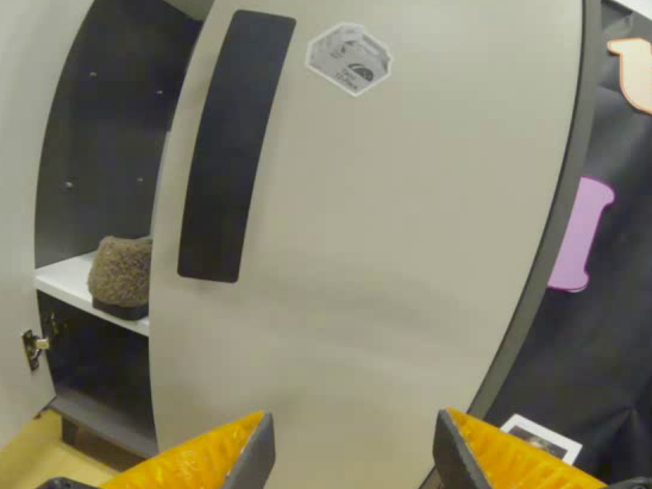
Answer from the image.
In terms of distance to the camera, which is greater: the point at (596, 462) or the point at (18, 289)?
the point at (596, 462)
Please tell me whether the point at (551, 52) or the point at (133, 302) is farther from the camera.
the point at (133, 302)
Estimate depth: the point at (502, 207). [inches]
about 9.3 inches
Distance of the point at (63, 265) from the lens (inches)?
about 15.7 inches
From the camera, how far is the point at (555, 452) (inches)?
about 21.7 inches
